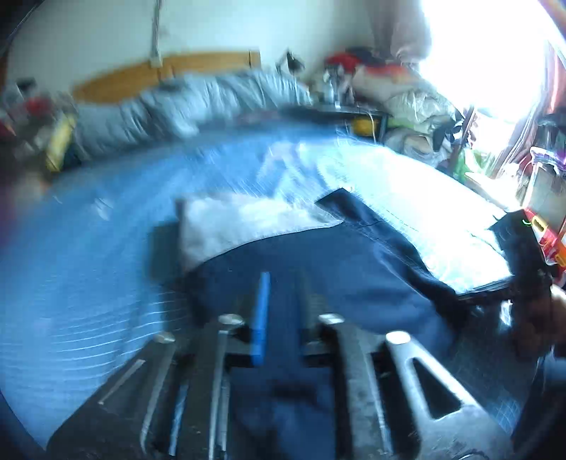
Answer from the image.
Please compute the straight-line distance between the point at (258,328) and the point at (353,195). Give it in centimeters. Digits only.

34.4

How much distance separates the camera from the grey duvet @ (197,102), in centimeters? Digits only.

94.1

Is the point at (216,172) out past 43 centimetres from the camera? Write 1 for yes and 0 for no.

1

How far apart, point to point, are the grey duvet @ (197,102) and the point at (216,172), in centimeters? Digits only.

68.3

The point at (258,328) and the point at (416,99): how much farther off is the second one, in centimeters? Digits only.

108.0

